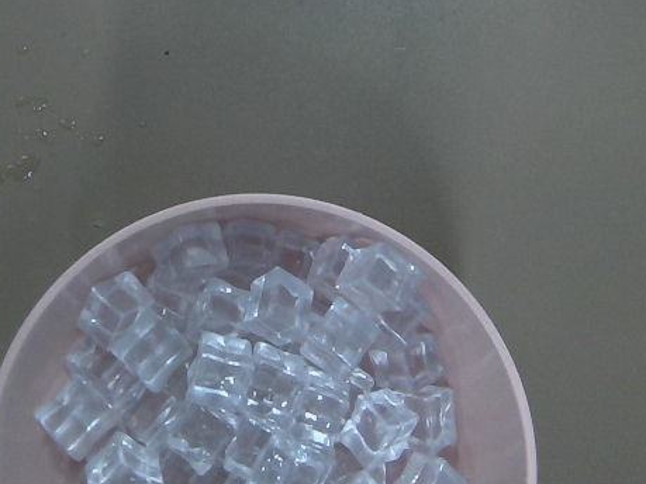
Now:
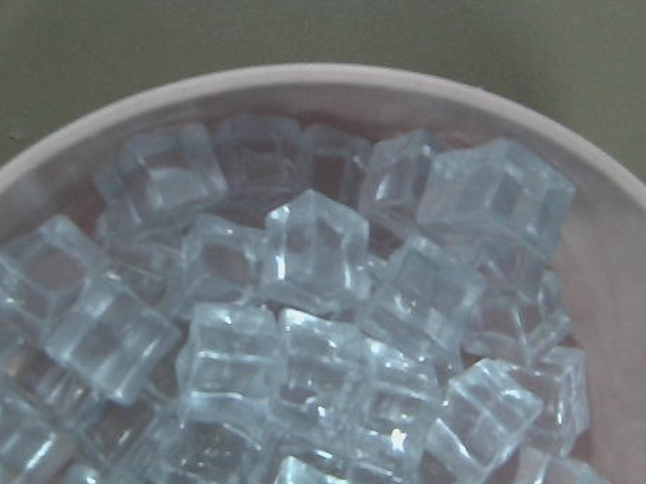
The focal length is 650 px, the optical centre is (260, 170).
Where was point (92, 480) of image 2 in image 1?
[126, 443]
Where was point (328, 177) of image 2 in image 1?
[292, 262]
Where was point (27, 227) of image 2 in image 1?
[107, 277]
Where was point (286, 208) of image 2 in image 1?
[263, 278]
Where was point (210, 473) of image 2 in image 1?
[203, 444]
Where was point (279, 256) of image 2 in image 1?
[256, 307]
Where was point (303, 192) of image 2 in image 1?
[273, 267]
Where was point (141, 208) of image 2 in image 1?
[178, 270]
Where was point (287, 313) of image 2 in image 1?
[260, 344]
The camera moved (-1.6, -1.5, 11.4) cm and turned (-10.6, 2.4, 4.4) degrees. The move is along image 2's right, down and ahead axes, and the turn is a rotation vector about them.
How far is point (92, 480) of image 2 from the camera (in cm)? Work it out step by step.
Same point in image 1: (126, 443)
Lens distortion: small
With the camera's turn undone = (126, 443) rotated by (10.6, -2.4, -4.4) degrees = (122, 322)
Shift in y = 322 − 480 = -158 px
Pixels from centre = 322 − 170 = 152 px
Depth = (focal length × move down − pixels from centre × move ahead) ÷ shift = (650 × (-1.5) − 152 × 11.4) ÷ (-158) = (-975 − 1732.8) ÷ (-158) = -2707.8 ÷ (-158) = 17.1 cm
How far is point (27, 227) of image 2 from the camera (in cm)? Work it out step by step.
Same point in image 1: (107, 277)
Lens distortion: small
With the camera's turn undone = (107, 277) rotated by (10.6, -2.4, -4.4) degrees = (84, 169)
Shift in y = 169 − 227 = -58 px
Pixels from centre = 169 − 170 = -1 px
Depth = (focal length × move down − pixels from centre × move ahead) ÷ shift = (650 × (-1.5) − (-1) × 11.4) ÷ (-58) = (-975 − (-11.4)) ÷ (-58) = -963.6 ÷ (-58) = 16.6 cm
